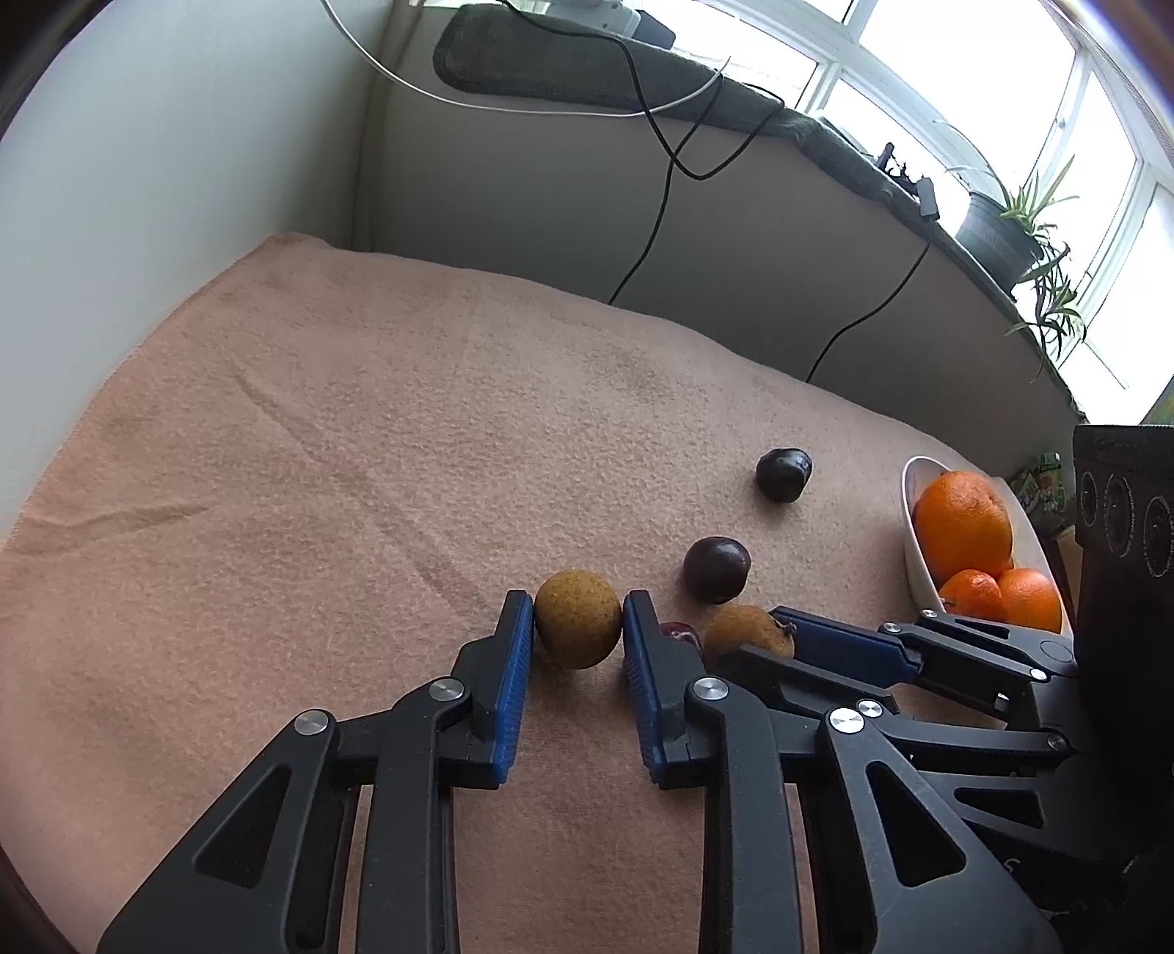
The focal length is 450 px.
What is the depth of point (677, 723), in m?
0.073
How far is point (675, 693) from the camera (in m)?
0.079
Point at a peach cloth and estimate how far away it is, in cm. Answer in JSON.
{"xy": [312, 488], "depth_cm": 13.3}
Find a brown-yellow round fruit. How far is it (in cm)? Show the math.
Location: (577, 607)
Edges: (577, 570), (577, 668)
Span in the image = 668 - 570 = 98 px
True span ≈ 2.8 cm
Distance = focal length · true span / span in the image = 450 · 2.8 / 98 = 12.9 cm
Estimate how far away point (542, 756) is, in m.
0.106
